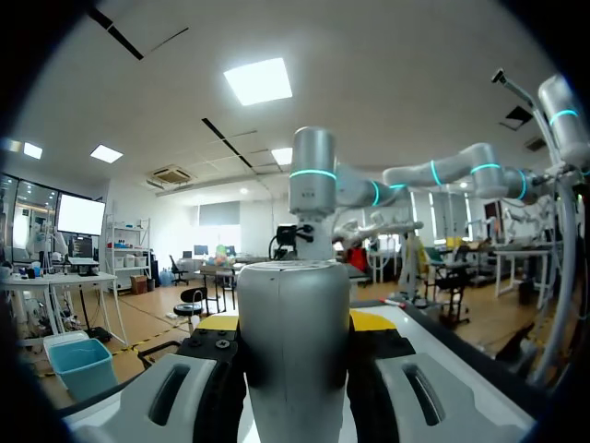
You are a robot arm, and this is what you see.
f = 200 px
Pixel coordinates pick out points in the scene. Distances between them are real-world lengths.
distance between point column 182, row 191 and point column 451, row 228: 6.74 metres.
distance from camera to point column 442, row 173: 0.53 metres.
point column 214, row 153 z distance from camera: 3.00 metres.
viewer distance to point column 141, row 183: 3.53 metres.
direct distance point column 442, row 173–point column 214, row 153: 3.36 metres.
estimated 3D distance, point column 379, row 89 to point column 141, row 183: 5.15 metres.
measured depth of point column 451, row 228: 3.65 metres.
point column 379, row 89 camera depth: 1.66 metres.
